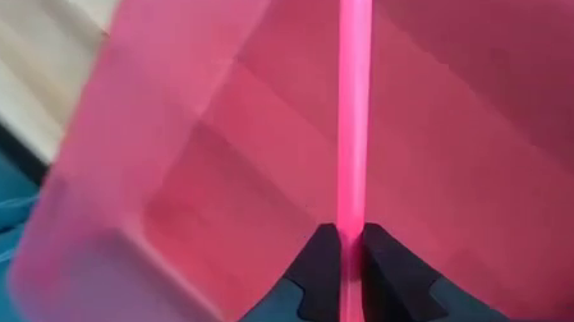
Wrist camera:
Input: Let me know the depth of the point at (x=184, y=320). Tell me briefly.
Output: The scene depth at the point at (x=184, y=320) is 24.4 cm.
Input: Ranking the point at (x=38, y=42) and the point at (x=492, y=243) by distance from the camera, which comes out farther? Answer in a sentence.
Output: Ranking the point at (x=38, y=42) and the point at (x=492, y=243) by depth, the farther comes out as the point at (x=38, y=42).
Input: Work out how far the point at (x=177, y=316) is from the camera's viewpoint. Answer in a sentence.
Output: Relative to the camera, the point at (x=177, y=316) sits at a depth of 24.5 cm.
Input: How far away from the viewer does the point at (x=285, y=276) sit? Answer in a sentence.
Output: In this image, the depth of the point at (x=285, y=276) is roughly 7.5 cm.
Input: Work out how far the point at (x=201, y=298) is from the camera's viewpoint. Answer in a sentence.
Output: In camera coordinates, the point at (x=201, y=298) has a depth of 23.5 cm.
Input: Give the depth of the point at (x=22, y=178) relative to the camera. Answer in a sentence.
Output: The photo places the point at (x=22, y=178) at a depth of 26.3 cm.
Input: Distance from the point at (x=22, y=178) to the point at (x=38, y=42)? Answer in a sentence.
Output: The segment joining the point at (x=38, y=42) and the point at (x=22, y=178) has a length of 8.9 cm.
